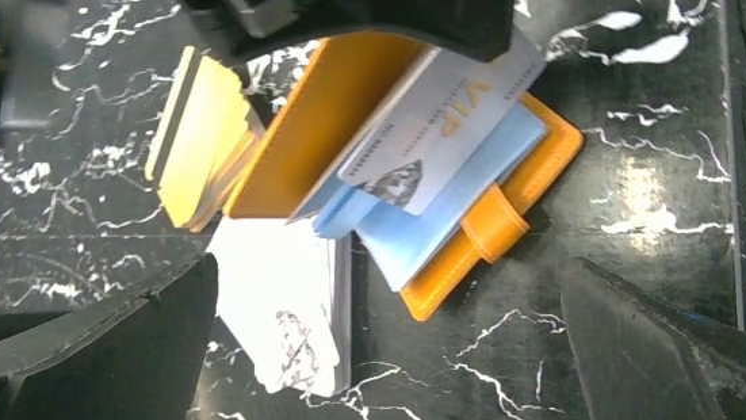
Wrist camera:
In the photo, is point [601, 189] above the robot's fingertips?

yes

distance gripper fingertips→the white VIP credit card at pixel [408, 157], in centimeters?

8.8

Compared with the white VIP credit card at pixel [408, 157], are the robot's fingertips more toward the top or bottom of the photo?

bottom

